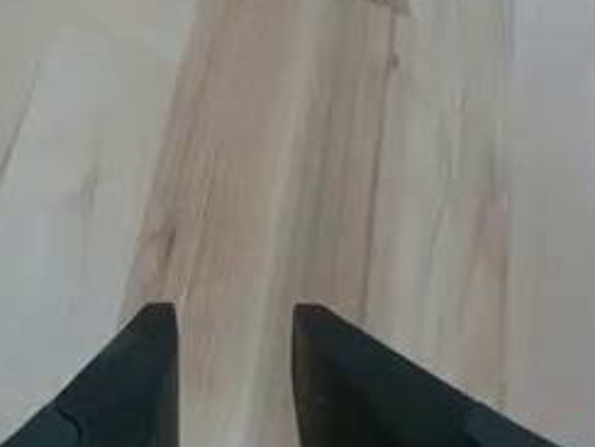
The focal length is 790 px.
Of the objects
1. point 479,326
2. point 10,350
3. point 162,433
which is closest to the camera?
point 162,433

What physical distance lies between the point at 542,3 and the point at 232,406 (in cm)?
22.4

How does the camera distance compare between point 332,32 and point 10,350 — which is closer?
point 10,350

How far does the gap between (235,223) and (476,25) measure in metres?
0.143

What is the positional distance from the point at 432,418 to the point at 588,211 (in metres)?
0.262

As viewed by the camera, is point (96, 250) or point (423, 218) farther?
point (423, 218)

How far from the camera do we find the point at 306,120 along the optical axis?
27.2 centimetres

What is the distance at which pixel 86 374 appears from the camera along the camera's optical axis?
81mm

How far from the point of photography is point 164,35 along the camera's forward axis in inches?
10.14

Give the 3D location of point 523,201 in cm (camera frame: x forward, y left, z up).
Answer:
(30.5, -8.0, 0.8)

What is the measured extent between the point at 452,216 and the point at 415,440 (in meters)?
0.222

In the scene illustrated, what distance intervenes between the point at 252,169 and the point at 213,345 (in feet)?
0.195

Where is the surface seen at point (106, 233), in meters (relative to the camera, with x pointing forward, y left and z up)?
(0.225, 0.056, -0.003)

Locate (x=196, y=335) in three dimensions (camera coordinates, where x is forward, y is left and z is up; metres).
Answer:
(0.228, 0.030, -0.032)

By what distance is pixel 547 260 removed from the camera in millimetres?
301

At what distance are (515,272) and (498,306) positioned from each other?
0.016m

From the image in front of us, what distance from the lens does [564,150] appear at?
1.064 feet

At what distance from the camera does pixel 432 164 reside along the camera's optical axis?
0.292 meters

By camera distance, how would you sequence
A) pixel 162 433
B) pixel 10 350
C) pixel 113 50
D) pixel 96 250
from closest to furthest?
pixel 162 433
pixel 10 350
pixel 96 250
pixel 113 50

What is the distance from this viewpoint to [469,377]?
0.268 meters

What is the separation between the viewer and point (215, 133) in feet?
0.834

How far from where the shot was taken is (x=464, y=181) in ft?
0.968
